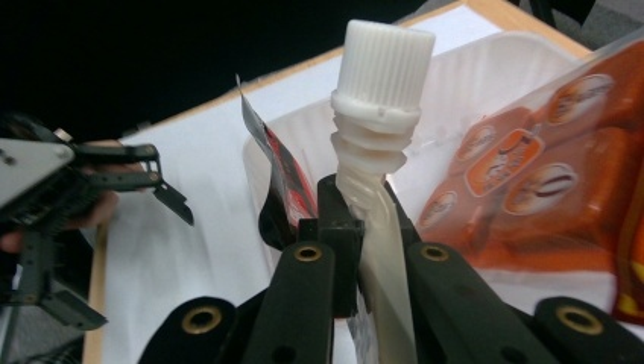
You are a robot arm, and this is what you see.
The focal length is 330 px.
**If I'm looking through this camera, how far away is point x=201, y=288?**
approximately 28.5 centimeters

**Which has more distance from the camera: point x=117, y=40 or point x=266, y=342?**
point x=117, y=40

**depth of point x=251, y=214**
approximately 31.7 centimeters

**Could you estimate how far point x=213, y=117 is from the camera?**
approximately 41.3 centimeters

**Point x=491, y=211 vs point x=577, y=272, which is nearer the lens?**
point x=577, y=272

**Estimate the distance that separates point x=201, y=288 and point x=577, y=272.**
approximately 26.4 centimeters

